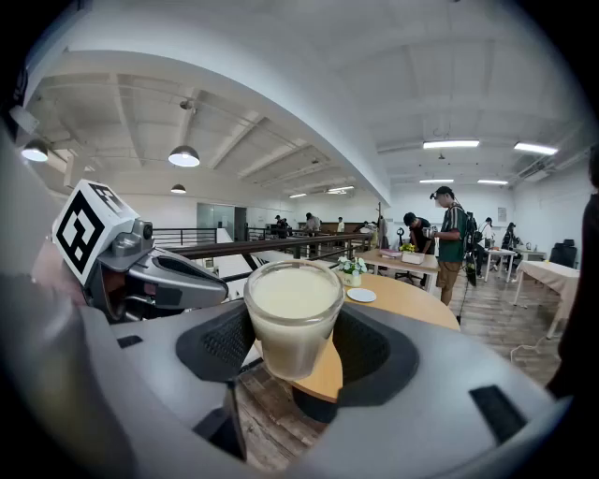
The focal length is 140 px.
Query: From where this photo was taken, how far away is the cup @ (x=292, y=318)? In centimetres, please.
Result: 6.3cm
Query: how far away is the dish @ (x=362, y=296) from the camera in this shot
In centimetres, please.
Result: 65.5cm
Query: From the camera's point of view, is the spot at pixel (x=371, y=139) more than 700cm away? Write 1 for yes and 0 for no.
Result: 0
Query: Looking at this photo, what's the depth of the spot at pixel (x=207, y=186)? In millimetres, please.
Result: 5293mm
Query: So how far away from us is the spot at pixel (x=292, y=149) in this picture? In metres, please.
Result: 3.913m
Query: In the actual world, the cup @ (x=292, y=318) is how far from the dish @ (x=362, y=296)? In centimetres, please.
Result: 72.9cm
